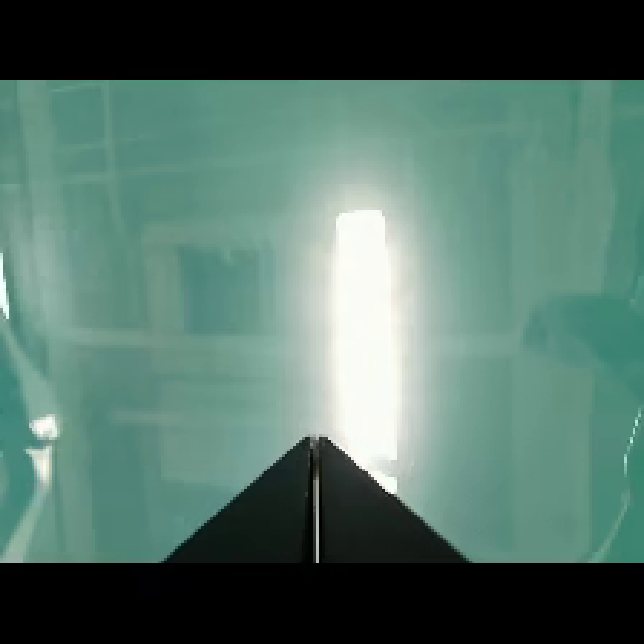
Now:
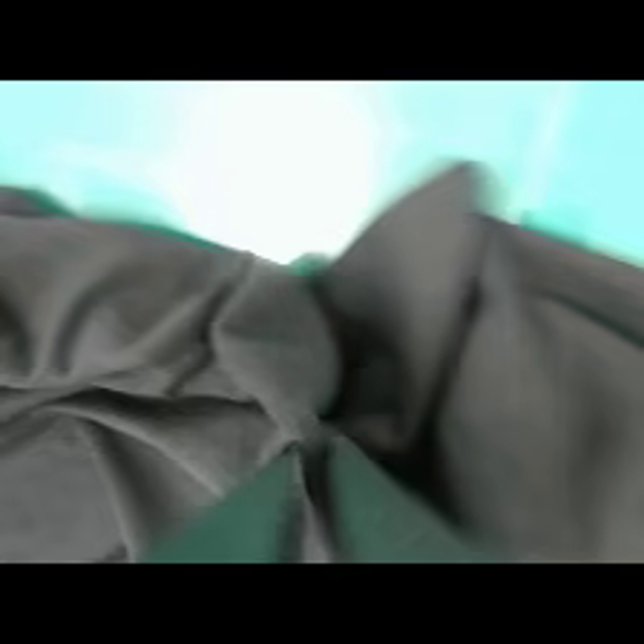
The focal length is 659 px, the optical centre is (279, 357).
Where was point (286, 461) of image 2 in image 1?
on the gripper
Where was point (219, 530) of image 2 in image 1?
on the gripper
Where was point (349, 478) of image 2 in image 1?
on the gripper
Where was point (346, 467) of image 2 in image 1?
on the gripper
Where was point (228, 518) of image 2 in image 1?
on the gripper
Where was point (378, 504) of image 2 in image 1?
on the gripper
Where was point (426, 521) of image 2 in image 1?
on the gripper
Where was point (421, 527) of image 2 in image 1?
on the gripper
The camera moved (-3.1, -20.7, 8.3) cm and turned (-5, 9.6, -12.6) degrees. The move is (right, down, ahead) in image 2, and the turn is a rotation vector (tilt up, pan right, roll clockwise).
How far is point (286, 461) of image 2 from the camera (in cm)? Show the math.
Match in image 1: it moves with the camera, so can't triangulate
Estimated depth: about 14.8 cm
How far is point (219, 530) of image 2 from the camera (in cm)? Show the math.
Match in image 1: it moves with the camera, so can't triangulate
Estimated depth: about 11.5 cm
